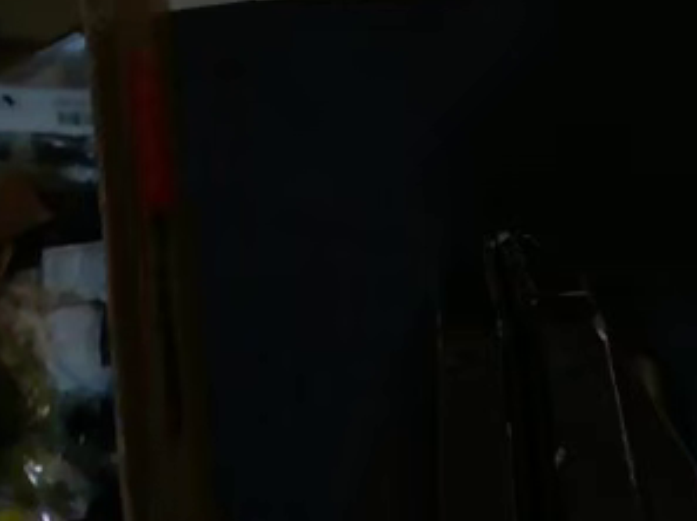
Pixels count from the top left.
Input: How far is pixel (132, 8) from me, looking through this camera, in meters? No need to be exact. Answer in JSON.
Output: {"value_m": 0.52}
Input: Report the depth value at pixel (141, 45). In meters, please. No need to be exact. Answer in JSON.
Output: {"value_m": 0.53}
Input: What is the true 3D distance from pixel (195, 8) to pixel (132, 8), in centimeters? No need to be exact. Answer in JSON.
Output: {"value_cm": 8}
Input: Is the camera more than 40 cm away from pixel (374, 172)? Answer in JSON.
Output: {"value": true}
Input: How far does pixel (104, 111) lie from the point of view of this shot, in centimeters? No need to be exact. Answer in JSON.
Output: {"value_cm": 46}
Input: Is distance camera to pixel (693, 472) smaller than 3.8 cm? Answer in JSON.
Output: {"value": false}
